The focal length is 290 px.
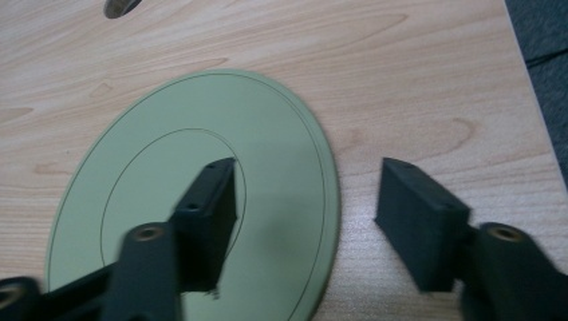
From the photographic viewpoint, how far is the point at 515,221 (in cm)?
9.4

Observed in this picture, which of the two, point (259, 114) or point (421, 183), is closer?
point (421, 183)

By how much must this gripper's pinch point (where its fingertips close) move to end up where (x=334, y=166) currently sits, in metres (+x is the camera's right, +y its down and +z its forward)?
(0.012, -0.004, 0.007)

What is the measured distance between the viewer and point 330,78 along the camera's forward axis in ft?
0.461

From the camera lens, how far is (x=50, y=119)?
214 mm

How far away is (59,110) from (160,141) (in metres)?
0.117

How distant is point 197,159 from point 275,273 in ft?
0.220

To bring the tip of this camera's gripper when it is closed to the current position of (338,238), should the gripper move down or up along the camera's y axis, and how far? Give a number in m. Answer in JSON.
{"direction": "down", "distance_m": 0.023}

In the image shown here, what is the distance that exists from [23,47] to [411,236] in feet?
1.219

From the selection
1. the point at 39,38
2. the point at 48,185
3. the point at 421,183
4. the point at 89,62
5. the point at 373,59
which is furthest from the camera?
the point at 39,38

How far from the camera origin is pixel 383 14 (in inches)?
5.66

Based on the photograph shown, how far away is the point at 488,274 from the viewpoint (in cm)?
5.5

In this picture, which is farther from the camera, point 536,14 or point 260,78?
point 536,14

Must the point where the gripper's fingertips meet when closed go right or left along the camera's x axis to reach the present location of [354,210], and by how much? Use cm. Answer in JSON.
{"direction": "right", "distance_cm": 1.9}

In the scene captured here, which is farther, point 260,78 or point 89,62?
point 89,62

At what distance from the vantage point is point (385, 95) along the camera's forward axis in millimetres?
127

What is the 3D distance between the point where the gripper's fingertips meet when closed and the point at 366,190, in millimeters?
24

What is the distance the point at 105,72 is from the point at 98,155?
0.077 m

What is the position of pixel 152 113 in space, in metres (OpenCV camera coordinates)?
(-0.076, -0.027, 0.169)

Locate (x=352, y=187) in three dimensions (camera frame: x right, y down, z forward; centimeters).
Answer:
(2.8, 1.1, 11.6)

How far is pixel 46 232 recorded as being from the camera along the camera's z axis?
0.555 feet

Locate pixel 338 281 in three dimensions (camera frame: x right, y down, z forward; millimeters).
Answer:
(20, 44, 105)

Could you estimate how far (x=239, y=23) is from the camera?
7.06 inches

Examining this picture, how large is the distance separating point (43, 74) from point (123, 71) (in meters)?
0.100

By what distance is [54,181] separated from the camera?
0.606 feet

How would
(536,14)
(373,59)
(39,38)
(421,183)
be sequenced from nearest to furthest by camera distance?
1. (421,183)
2. (373,59)
3. (39,38)
4. (536,14)

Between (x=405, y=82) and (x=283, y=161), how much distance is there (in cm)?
6.3
